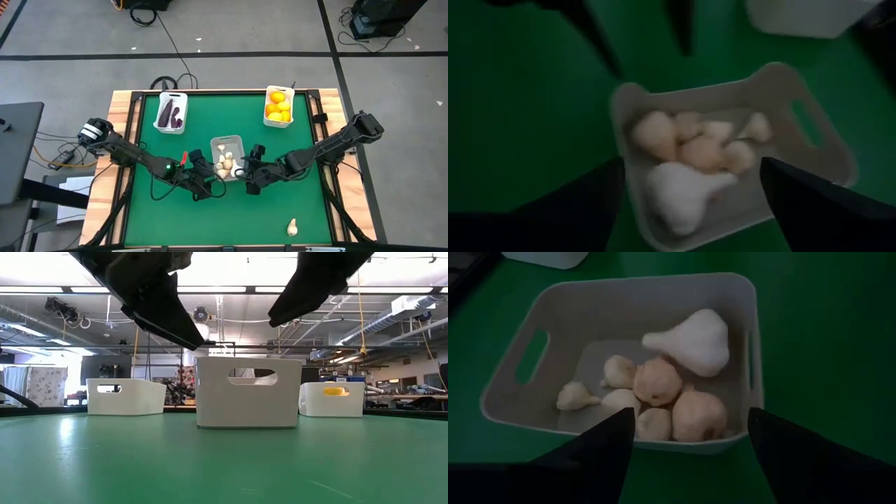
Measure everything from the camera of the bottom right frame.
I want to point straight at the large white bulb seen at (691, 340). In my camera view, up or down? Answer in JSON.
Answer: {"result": "up"}
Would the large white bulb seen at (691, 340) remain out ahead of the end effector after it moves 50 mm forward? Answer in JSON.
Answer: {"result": true}
